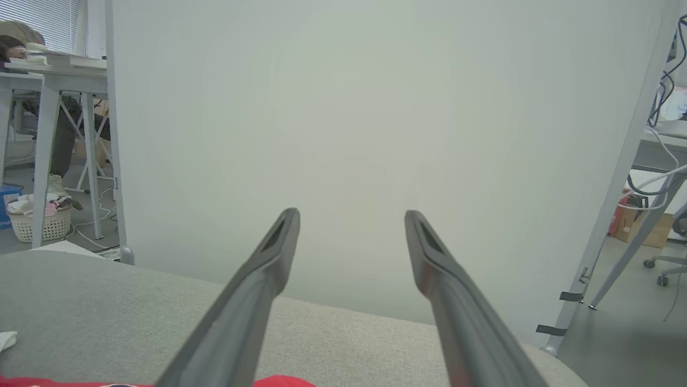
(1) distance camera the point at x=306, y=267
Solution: 0.673 m
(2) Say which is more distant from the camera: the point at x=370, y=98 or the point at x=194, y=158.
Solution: the point at x=194, y=158
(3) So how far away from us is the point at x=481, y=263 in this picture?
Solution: 0.587 m
